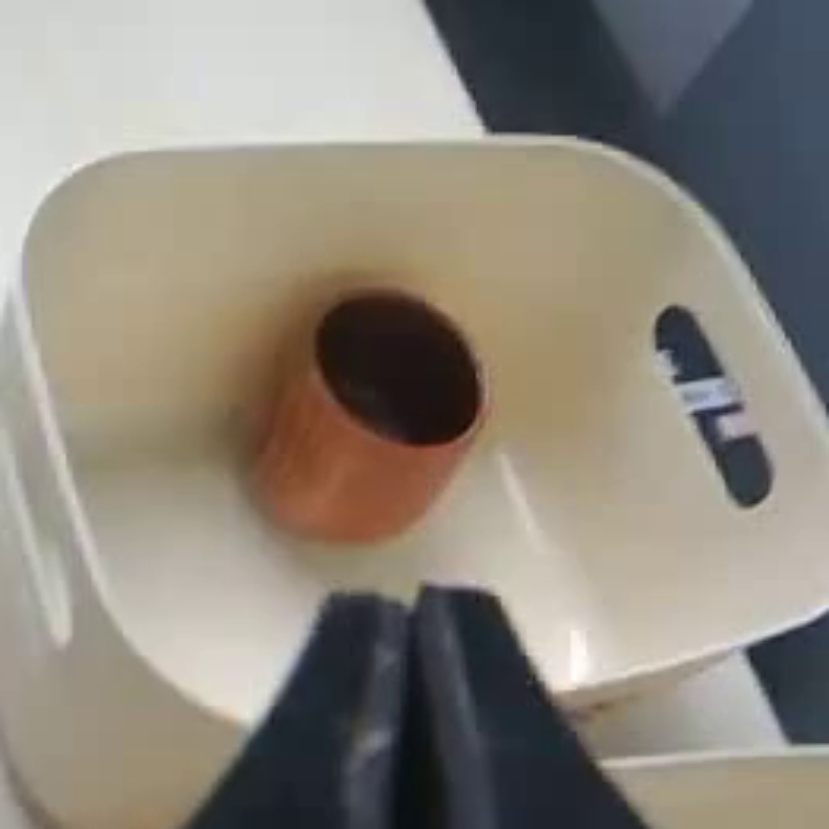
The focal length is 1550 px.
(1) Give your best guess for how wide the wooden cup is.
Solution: 6.9 cm, roughly.
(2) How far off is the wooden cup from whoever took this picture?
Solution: The camera is 55.1 cm from the wooden cup.
